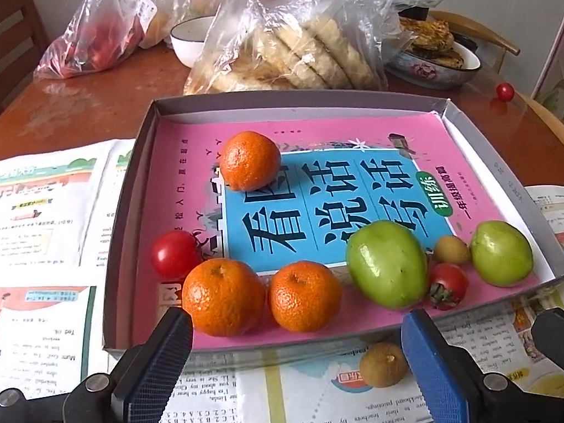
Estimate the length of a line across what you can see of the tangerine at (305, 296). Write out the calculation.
Real span ≈ 3.7 cm
Opposite edges: (268, 296), (341, 296)
Span in pixels = 341 - 268 = 73 px
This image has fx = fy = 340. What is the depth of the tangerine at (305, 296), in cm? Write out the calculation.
Depth = focal length × real span / span in pixels = 340 × 3.7 / 73 = 17.2 cm
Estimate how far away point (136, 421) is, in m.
0.06
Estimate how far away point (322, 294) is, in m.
0.17
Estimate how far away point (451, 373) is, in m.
0.08
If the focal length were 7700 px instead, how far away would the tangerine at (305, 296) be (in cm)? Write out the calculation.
Depth = focal length × real span / span in pixels = 7700 × 3.7 / 73 = 390.3 cm
